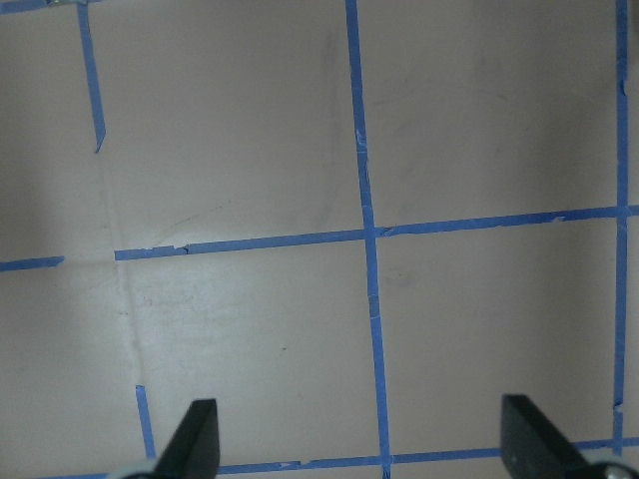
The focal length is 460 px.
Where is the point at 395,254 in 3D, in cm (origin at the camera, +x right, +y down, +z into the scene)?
(7.2, 1.5, 45.0)

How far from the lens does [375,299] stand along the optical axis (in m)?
0.458

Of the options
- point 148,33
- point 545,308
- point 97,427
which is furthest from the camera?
point 97,427

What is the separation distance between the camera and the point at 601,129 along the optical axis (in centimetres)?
42.5

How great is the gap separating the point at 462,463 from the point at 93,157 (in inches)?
18.99

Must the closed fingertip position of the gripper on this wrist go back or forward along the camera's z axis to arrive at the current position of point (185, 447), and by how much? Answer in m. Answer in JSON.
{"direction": "back", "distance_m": 0.043}

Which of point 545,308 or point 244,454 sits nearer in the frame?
point 545,308

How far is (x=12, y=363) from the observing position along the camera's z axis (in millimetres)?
480

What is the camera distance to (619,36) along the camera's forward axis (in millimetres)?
412

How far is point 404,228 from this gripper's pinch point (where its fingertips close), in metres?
0.301

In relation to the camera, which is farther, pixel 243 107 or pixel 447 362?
pixel 447 362

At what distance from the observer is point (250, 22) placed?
419mm

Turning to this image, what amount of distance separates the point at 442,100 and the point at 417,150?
5.0cm

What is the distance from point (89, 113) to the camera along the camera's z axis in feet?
1.430

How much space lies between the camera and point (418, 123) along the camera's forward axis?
42.9 cm

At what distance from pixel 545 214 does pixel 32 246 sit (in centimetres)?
50.0

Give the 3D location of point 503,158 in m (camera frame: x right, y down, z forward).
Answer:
(0.170, -0.076, 0.432)

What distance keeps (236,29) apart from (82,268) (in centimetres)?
27.5

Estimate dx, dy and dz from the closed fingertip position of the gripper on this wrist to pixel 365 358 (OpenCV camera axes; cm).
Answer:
(3.3, 6.3, 30.8)

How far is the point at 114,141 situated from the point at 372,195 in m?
0.250

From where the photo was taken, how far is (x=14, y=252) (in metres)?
0.460

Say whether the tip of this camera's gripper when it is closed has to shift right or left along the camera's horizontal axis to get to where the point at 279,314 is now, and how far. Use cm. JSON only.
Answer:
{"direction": "left", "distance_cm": 5.4}

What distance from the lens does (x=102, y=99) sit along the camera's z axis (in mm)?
433

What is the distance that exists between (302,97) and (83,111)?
0.676 ft

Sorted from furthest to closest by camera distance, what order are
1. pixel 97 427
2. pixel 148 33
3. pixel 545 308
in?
1. pixel 97 427
2. pixel 545 308
3. pixel 148 33

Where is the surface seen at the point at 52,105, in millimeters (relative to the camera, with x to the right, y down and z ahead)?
(-253, -126, 435)

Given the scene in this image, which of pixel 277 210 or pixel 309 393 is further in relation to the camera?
pixel 309 393
